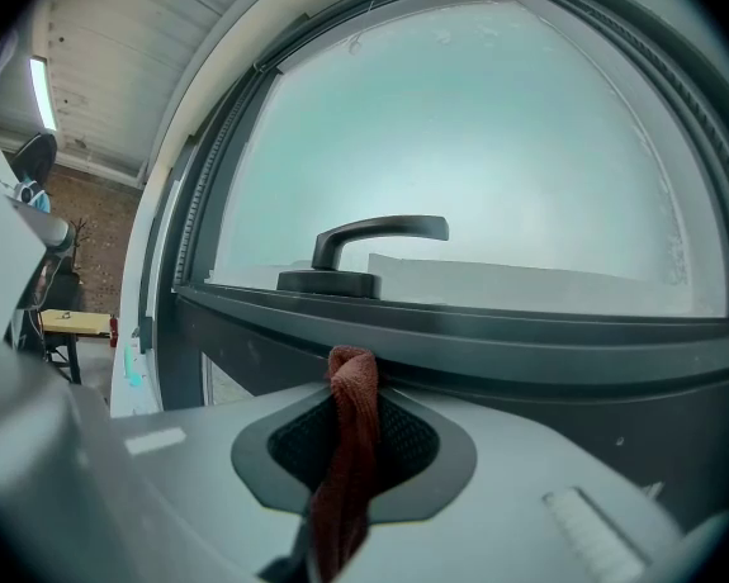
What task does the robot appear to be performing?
The robot appears to be wiping or cleaning a window and its frame with a cloth.

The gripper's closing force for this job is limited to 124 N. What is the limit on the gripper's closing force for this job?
The gripper's closing force is limited to 124 N.

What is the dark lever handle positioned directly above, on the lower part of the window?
Its dark mounting base

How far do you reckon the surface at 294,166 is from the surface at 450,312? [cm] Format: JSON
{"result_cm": 32.6}

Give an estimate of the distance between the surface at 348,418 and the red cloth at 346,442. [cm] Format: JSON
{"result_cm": 1.7}

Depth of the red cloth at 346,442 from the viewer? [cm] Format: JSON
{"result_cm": 8.8}

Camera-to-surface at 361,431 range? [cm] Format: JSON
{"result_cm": 8.7}

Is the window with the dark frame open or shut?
The window appears to be shut.

